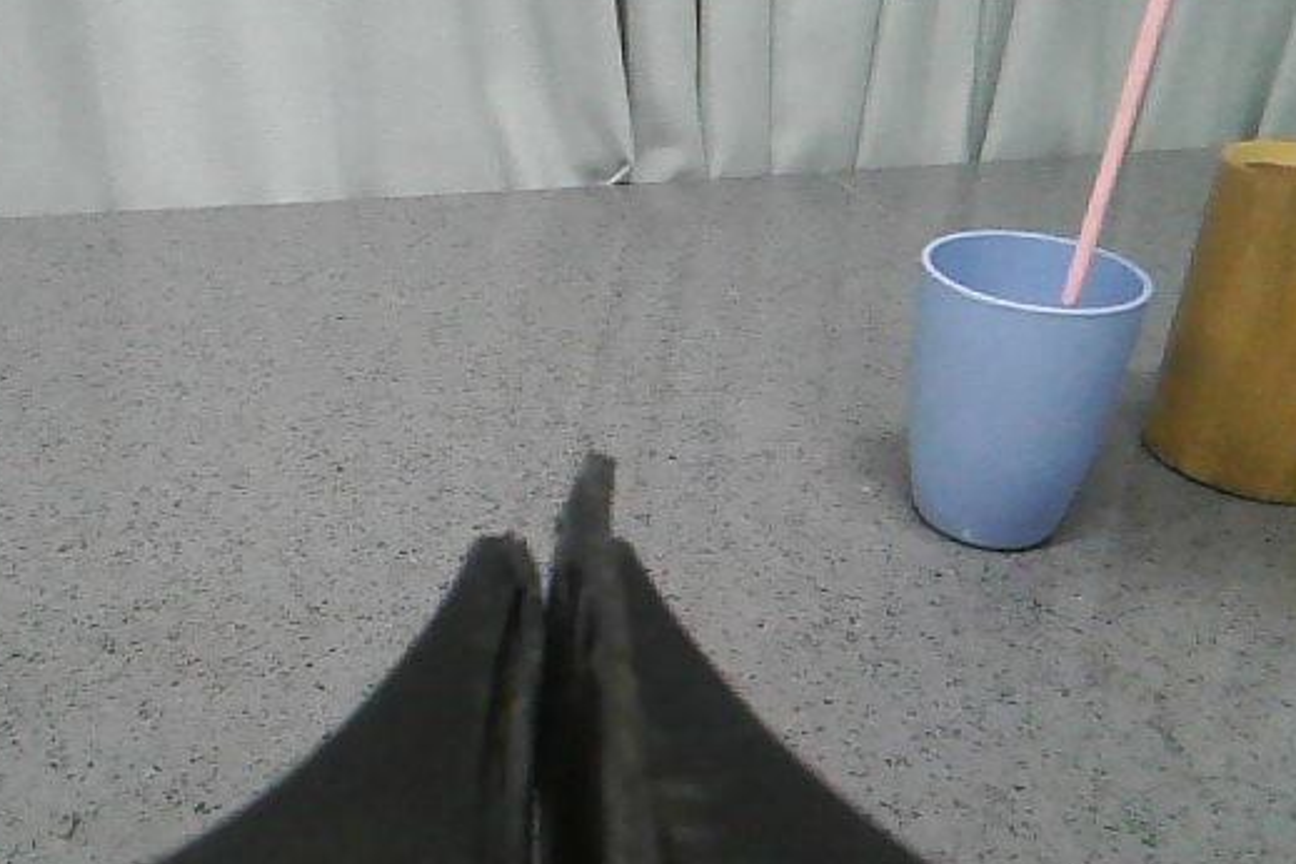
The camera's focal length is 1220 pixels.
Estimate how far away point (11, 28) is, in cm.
71.0
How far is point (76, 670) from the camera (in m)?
0.39
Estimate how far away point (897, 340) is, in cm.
63.6
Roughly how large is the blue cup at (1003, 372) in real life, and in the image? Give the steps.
Actual size: about 12.0 cm
Opposite edges: (950, 534), (1049, 236)
Apparent size = sqrt((1049 - 950)^2 + (534 - 236)^2) = 314 px
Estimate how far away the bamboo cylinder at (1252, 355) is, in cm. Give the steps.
Actual size: about 14.7 cm
Opposite edges: (1252, 141), (1252, 495)
Apparent size = 495 - 141 = 354 px
Distance from the camera = focal length * actual size / apparent size = 1220 * 14.7 / 354 = 50.7 cm
